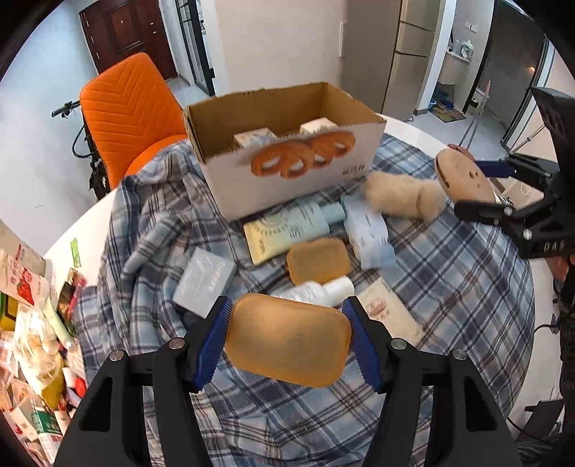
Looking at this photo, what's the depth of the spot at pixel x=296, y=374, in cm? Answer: roughly 9.2 cm
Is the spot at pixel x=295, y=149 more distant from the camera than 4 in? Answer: yes
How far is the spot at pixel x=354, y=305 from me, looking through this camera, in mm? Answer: roughly 104 mm
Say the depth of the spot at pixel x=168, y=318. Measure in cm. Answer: roughly 17.8 cm
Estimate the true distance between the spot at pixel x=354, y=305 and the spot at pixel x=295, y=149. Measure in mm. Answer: roughly 152 mm
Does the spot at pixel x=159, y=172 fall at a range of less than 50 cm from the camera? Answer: yes
